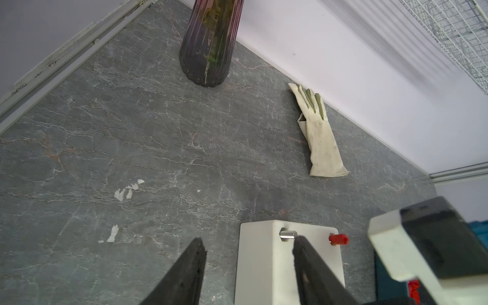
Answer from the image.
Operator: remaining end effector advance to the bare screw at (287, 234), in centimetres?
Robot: approximately 7.5 centimeters
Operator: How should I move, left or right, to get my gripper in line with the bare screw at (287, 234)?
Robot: right
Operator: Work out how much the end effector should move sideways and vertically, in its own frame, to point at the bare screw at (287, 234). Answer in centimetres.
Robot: 4.9 centimeters to the right, 8.5 centimeters down
